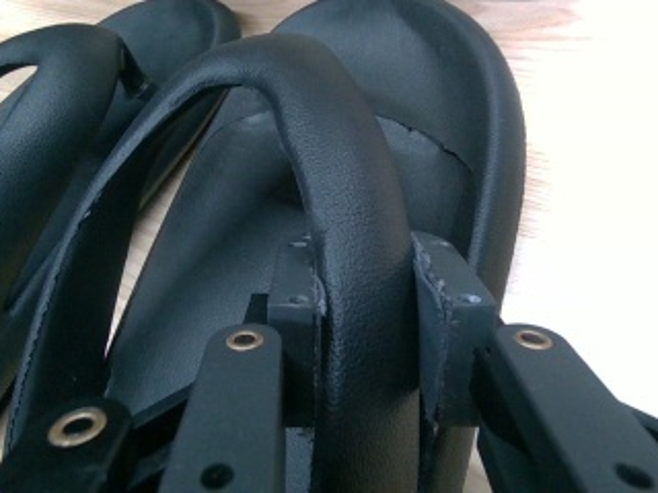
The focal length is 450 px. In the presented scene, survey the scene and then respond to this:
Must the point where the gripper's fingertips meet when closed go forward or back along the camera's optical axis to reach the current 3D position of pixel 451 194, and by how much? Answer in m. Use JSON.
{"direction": "forward", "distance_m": 0.024}

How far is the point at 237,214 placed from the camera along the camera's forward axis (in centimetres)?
16.7

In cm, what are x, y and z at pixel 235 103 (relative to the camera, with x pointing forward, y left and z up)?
(18.8, 3.9, 6.0)

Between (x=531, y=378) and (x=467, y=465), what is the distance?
4.5 centimetres

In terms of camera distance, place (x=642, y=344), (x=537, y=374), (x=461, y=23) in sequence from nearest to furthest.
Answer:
1. (x=537, y=374)
2. (x=642, y=344)
3. (x=461, y=23)

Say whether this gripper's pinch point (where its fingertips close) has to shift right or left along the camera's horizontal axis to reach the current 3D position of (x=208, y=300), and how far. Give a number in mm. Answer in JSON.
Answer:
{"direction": "left", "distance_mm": 50}

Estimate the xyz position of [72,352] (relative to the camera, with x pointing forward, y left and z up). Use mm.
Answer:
(145, 84, -35)

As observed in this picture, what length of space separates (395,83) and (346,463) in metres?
0.131

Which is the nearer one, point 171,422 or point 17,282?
point 171,422

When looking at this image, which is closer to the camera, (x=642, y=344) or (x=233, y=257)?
(x=642, y=344)

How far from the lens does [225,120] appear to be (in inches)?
7.35

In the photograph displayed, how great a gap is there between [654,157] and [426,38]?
0.084m

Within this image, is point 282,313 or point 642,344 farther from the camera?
point 642,344

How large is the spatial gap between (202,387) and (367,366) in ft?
0.102

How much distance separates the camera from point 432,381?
78 millimetres

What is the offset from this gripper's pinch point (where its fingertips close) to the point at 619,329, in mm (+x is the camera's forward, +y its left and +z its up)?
(8, -70, -16)

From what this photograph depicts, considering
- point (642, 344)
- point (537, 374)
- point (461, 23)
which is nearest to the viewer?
point (537, 374)

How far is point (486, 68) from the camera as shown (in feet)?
0.439

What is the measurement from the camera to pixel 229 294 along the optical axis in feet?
0.502

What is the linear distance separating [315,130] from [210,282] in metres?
0.088

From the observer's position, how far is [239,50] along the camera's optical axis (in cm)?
11.0

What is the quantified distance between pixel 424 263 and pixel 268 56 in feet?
0.193

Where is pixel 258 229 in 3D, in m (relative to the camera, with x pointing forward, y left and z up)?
(0.162, 0.026, 0.006)

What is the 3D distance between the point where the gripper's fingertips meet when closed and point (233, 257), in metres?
0.064

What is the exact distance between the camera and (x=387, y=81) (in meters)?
0.165

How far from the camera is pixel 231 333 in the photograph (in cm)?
7.2

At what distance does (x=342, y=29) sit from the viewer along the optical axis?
178 millimetres
